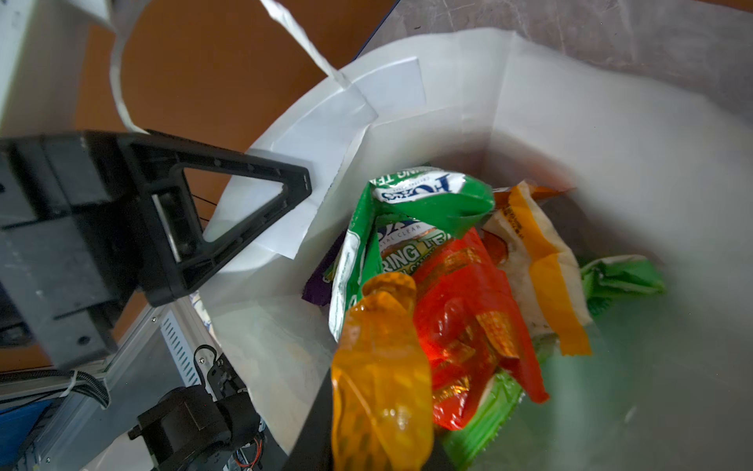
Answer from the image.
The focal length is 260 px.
gripper lateral delta to the white-and-orange packet seen at x=537, y=261 (mm; use signs: + is right) ... 85
gripper lateral delta to the green packet seen at x=624, y=277 (mm; count right as positive) ... 121
gripper lateral delta to the red packet seen at x=469, y=305 (mm; count right as positive) ... 46
gripper lateral delta to the purple packet seen at x=316, y=289 (mm; positive means right) ... -46
gripper lateral delta to the green-white packet seen at x=407, y=204 (mm; positive means right) ... 18
